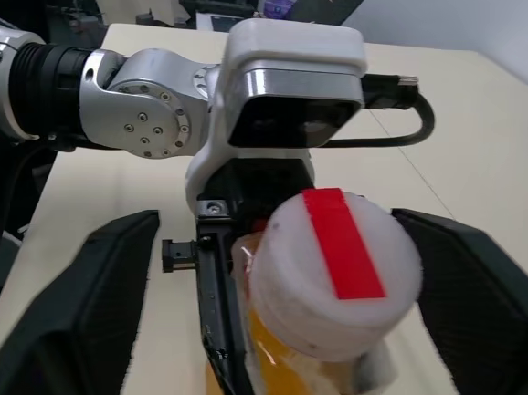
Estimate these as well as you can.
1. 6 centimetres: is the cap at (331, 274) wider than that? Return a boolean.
false
